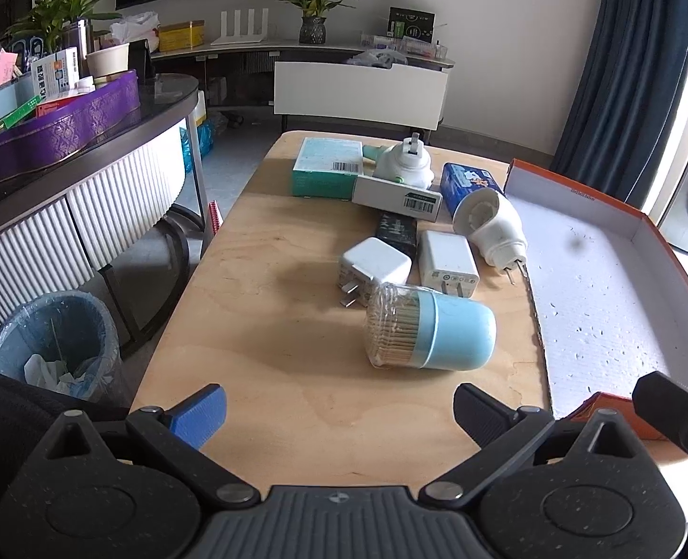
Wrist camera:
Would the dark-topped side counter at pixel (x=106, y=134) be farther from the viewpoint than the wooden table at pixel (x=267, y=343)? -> Yes
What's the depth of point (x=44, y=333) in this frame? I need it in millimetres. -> Approx. 375 mm
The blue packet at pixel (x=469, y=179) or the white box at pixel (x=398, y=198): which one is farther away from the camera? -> The blue packet
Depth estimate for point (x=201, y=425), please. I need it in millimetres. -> Approx. 107 mm
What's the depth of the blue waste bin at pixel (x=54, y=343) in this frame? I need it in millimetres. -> Approx. 386 mm
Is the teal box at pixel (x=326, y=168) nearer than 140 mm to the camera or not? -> No
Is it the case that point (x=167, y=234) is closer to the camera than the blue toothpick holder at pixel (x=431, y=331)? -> No
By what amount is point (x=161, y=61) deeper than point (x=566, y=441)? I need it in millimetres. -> Approx. 1042 mm
